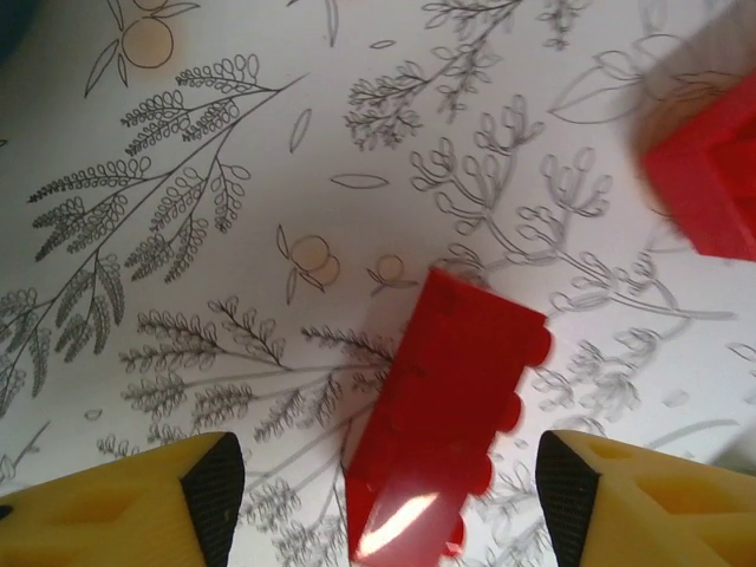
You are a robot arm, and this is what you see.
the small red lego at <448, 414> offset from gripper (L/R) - 11 mm to the right
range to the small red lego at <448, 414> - 92 mm
